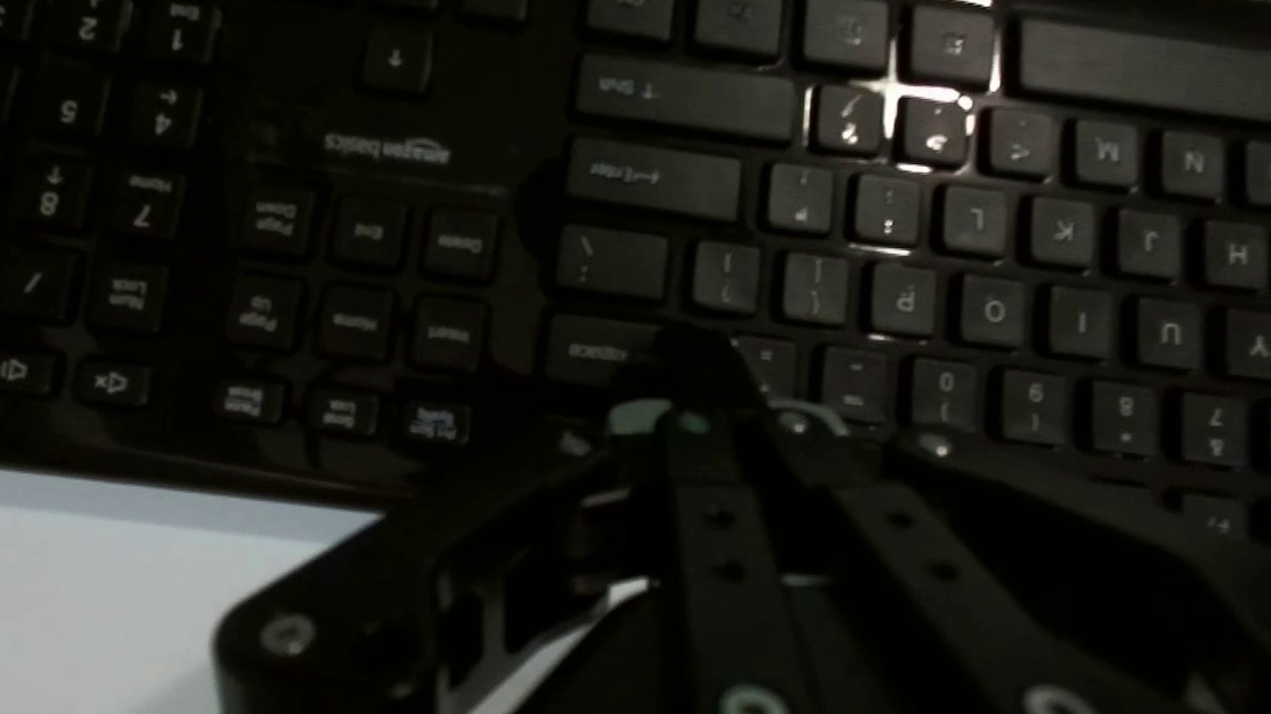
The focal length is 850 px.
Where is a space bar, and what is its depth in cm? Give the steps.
Position in the image: (1092, 63)
Edges: (1141, 105), (1150, 36)
Apparent size = √((1150 - 1141)² + (105 - 36)²) = 70 px
Real size ≈ 1.6 cm
Depth = focal length · real size / apparent size = 850 · 1.6 / 70 = 19.4 cm
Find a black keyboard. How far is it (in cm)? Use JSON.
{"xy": [284, 158], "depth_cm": 17.9}
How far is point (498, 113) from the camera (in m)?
0.182
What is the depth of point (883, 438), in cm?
17.5
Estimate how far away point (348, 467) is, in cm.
17.1
